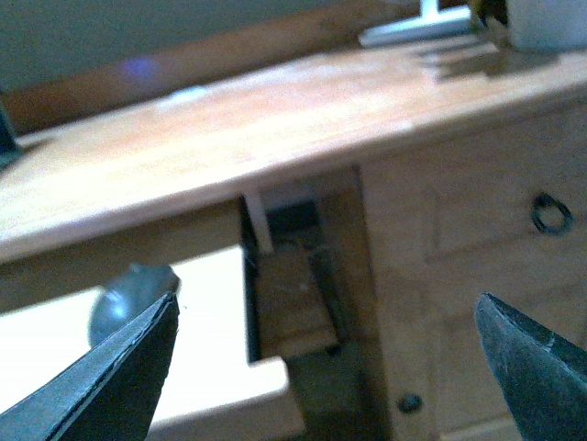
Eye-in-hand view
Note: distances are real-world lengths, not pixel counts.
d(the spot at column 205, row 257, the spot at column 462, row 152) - 26.5 centimeters
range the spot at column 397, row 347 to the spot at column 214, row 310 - 29.3 centimeters
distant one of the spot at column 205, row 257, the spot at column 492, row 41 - The spot at column 492, row 41
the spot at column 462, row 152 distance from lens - 34.2 centimeters
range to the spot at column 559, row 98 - 32.5 centimeters
